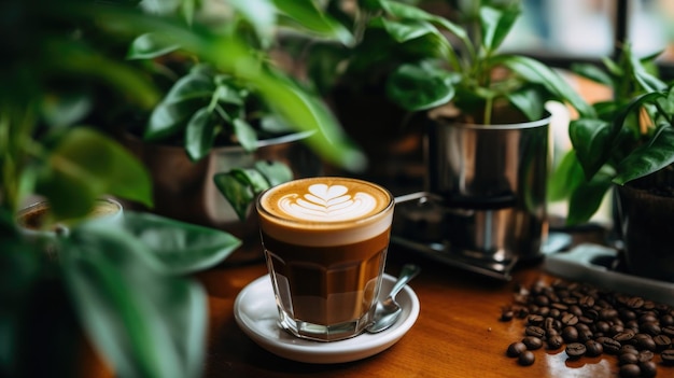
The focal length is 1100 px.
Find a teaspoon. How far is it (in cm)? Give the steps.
Location: (390, 304)
Endpoints: (374, 333), (412, 264)
Size in the image = √((412 − 374)² + (333 − 264)²) = 79 px
True size ≈ 5.4 cm
Depth = focal length × true size / size in the image = 1100 × 5.4 / 79 = 75.2 cm
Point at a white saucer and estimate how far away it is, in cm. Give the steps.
Location: (316, 352)
Endpoints: (236, 320), (406, 331)
Size in the image = √((406 − 236)² + (331 − 320)²) = 170 px
True size ≈ 11.1 cm
Depth = focal length × true size / size in the image = 1100 × 11.1 / 170 = 71.8 cm
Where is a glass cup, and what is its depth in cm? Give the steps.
Location: (325, 252)
Endpoints: (325, 177), (325, 340)
Size in the image = 340 − 177 = 163 px
True size ≈ 10.6 cm
Depth = focal length × true size / size in the image = 1100 × 10.6 / 163 = 71.5 cm
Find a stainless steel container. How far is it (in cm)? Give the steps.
Location: (490, 186)
Endpoints: (473, 124), (511, 259)
Size in the image = √((511 − 473)² + (259 − 124)²) = 140 px
True size ≈ 10.4 cm
Depth = focal length × true size / size in the image = 1100 × 10.4 / 140 = 81.7 cm
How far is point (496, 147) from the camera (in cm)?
79.7
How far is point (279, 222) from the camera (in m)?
0.696
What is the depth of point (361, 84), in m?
0.973
